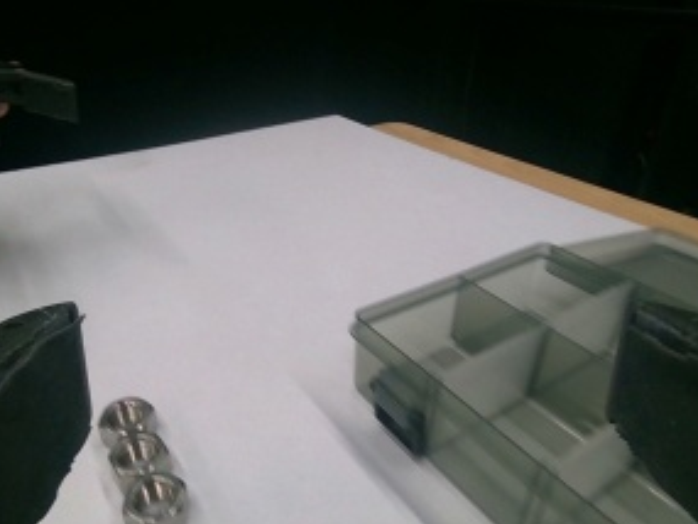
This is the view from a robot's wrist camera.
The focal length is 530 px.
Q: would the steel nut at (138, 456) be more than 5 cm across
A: No
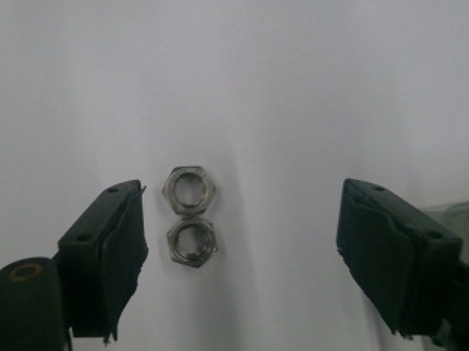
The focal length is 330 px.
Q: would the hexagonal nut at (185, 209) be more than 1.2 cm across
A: Yes
